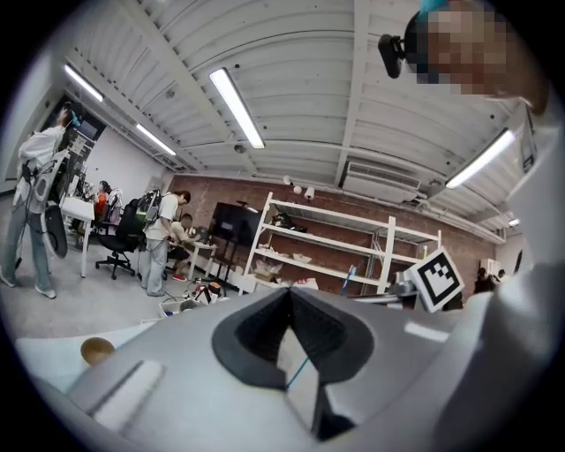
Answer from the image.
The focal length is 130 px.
Question: quick check: the spot at x=340, y=264 or the spot at x=182, y=173 closer to cam?
[a] the spot at x=340, y=264
[b] the spot at x=182, y=173
Answer: a

Question: the depth at the spot at x=239, y=222?
[a] 8 ft
[b] 15 ft
Answer: a

Question: Next, the distance between the spot at x=182, y=173 and the spot at x=340, y=264.
[a] 19 ft
[b] 39 ft
Answer: a

Question: Range to the spot at x=394, y=177?
[a] 3 ft
[b] 6 ft
Answer: b

Question: am i right that the spot at x=405, y=173 is further from camera than the spot at x=206, y=252
[a] Yes
[b] No
Answer: b

